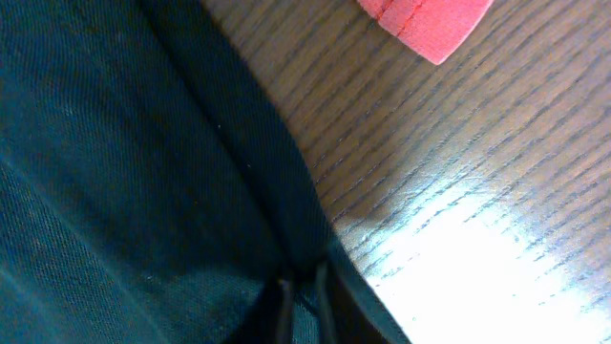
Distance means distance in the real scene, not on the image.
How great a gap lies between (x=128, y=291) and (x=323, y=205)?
67 millimetres

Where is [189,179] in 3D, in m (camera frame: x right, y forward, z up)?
(-0.031, 0.086, -0.002)

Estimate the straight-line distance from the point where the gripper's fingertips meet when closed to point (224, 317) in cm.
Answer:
2.8

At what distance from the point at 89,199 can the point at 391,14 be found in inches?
3.71

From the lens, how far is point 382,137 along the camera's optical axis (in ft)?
0.268

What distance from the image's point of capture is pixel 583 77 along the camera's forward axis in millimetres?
72

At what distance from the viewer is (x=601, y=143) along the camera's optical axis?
76 mm

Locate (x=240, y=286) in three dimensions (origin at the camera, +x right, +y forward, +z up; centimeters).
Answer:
(-2.0, 9.6, -3.6)

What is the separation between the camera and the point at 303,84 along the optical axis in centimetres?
8.0

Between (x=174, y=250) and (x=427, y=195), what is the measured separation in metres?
0.075

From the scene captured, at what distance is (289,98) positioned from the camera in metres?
0.081

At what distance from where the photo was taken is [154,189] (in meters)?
0.087

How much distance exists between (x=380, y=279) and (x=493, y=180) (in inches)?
1.70

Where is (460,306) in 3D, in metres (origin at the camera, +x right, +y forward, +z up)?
(0.049, 0.095, -0.042)

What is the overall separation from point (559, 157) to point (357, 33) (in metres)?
0.060

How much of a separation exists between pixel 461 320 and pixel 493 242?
0.029m

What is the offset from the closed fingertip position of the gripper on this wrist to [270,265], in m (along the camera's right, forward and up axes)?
(-0.009, -0.001, 0.006)

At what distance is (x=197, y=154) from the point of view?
84 mm

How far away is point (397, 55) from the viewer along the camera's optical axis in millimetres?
75

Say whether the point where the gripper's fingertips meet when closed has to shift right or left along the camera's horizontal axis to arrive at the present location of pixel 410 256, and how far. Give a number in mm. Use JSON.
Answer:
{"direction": "right", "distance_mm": 32}

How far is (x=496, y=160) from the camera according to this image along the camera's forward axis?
3.16 inches
